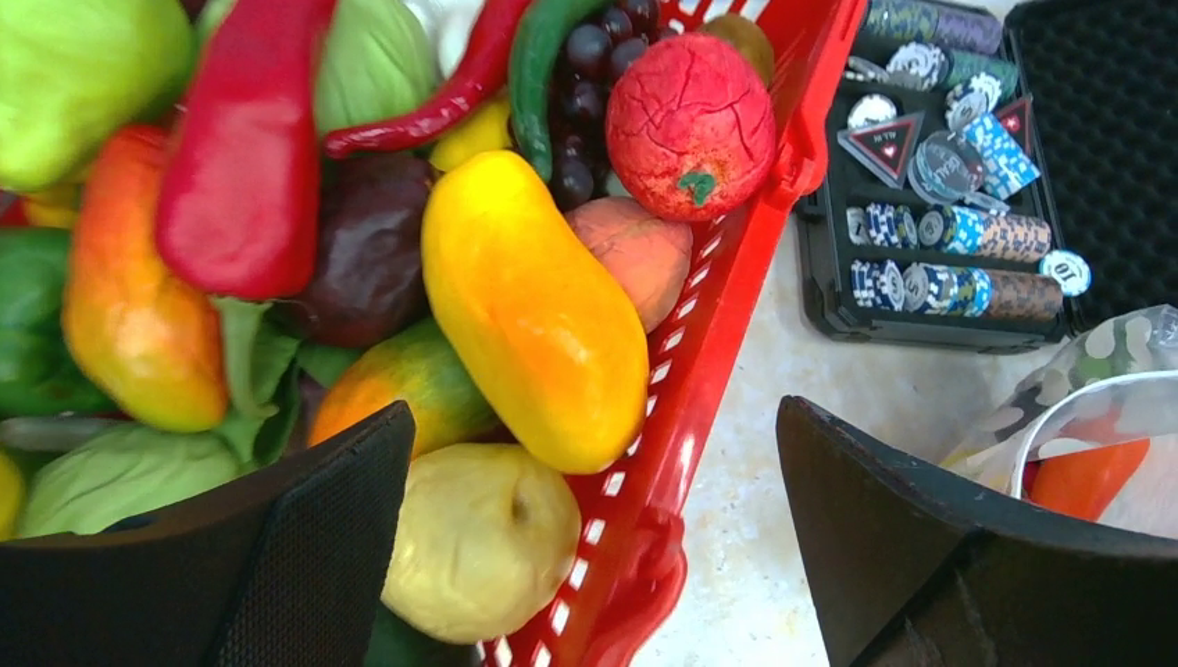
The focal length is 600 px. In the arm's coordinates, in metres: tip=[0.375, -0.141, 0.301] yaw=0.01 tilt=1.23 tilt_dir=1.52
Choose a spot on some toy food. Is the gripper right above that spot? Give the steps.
Toy food: at (639, 246)
Going straight down, the gripper lands at: (567, 447)
Error right in the picture ≈ 0.028 m
Error up in the picture ≈ 0.083 m
Picture right, in the arm's axes = (cos(yaw), sin(yaw)) = (cos(0.01), sin(0.01)) = (1.000, 0.010)
Picture up, in the arm's axes = (-sin(yaw), cos(yaw)) = (-0.010, 1.000)
Move = error right × picture right + error up × picture up = 0.028 × (1.000, 0.010) + 0.083 × (-0.010, 1.000) = (0.027, 0.083) m
Goal = tip + move = (0.375, -0.141) + (0.027, 0.083) = (0.402, -0.058) m
Length of the move = √(0.027² + 0.083²) = 0.087 m
Lined up (within 0.02 m)? 0.087 ≥ 0.02, so no
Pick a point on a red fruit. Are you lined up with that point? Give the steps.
Red fruit: at (689, 117)
Going straight down, the gripper lands at: (567, 447)
Error right in the picture ≈ 0.032 m
Error up in the picture ≈ 0.104 m
Picture right, in the arm's axes = (cos(yaw), sin(yaw)) = (cos(0.01), sin(0.01)) = (1.000, 0.010)
Picture up, in the arm's axes = (-sin(yaw), cos(yaw)) = (-0.010, 1.000)
Move = error right × picture right + error up × picture up = 0.032 × (1.000, 0.010) + 0.104 × (-0.010, 1.000) = (0.031, 0.104) m
Goal = tip + move = (0.375, -0.141) + (0.031, 0.104) = (0.406, -0.037) m
Length of the move = √(0.031² + 0.104²) = 0.109 m
Lined up (within 0.02 m)? 0.109 ≥ 0.02, so no
